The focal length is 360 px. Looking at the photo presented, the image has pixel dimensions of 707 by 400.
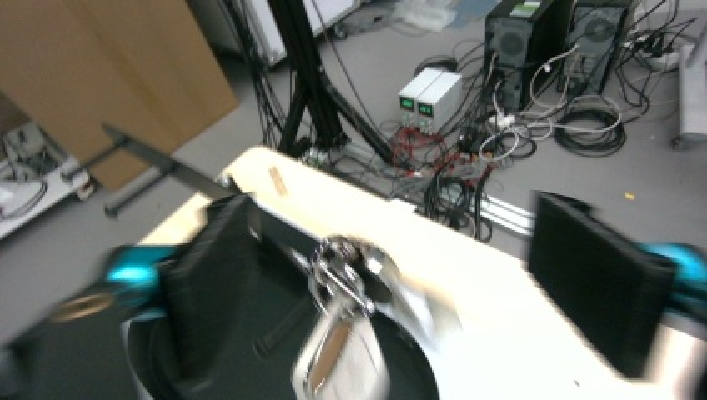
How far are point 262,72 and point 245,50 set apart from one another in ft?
0.24

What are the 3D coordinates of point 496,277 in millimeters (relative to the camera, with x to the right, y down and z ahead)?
(132, 72, 334)

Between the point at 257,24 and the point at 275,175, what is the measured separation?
1.57 metres

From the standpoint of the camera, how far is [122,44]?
139.3cm

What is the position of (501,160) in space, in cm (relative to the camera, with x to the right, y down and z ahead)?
(50.4, -13.2, 123.3)

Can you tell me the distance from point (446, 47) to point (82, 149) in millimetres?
1718

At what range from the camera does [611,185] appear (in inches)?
42.59

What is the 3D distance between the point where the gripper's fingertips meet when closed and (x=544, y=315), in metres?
0.26

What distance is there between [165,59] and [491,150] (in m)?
1.37

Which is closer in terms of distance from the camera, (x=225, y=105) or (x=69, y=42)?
(x=69, y=42)

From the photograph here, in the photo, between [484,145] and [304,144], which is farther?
[304,144]

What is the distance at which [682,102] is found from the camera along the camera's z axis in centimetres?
113.9

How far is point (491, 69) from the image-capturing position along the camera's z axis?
4.309ft

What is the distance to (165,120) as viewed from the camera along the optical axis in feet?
5.39

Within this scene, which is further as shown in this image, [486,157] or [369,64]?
[369,64]

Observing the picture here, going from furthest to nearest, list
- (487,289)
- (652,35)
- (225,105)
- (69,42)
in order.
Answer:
1. (225,105)
2. (652,35)
3. (69,42)
4. (487,289)

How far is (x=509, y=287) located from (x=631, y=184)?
1.02 m

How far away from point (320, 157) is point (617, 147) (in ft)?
3.36

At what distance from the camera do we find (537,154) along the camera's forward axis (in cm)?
122.0

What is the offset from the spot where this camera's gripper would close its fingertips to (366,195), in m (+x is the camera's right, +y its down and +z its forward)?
(0.007, -0.011, 0.322)

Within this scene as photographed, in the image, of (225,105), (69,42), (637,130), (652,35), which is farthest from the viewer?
(225,105)

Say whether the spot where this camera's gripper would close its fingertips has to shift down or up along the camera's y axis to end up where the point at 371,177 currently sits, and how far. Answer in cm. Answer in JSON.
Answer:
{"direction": "up", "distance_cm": 8.6}

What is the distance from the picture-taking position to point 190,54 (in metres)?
1.59

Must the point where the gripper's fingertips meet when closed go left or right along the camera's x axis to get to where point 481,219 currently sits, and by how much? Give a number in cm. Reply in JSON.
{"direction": "right", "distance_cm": 37.7}

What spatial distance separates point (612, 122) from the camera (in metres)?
1.22

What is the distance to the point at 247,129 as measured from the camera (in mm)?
1727

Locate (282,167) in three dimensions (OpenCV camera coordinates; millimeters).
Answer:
(-99, -45, 508)
